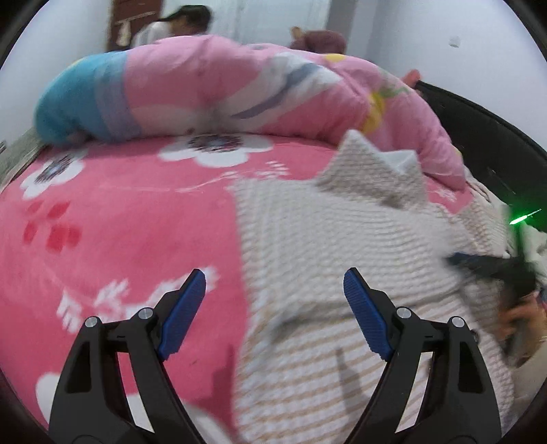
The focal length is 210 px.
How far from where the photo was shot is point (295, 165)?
404 mm

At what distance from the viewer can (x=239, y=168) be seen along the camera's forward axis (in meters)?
0.369

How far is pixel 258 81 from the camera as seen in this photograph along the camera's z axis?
0.377 metres

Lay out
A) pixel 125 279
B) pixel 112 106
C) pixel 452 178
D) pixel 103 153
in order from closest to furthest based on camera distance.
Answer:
pixel 125 279 → pixel 112 106 → pixel 103 153 → pixel 452 178

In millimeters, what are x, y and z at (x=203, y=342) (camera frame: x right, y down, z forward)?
(-57, 100, 141)

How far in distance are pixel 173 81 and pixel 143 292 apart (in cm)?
38.6

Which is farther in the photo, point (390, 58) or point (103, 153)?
point (390, 58)

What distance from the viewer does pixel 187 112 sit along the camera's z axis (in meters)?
0.393

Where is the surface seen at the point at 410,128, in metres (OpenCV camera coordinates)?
(0.390, -0.257, 0.476)

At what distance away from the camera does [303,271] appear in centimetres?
18.6

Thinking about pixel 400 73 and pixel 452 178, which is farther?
pixel 400 73

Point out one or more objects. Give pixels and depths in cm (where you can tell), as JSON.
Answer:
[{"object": "garment", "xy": [325, 239], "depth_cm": 22.2}, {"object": "dark plush toy", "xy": [321, 39], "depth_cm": 77.0}, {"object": "quilt", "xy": [212, 92], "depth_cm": 37.3}, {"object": "person", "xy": [178, 27]}]

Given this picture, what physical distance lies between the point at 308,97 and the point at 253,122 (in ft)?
0.465

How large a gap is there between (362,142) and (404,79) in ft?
4.787

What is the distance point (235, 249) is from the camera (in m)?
0.218

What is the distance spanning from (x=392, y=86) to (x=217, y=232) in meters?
0.567

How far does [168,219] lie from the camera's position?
234 millimetres

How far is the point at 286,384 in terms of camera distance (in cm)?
11.5
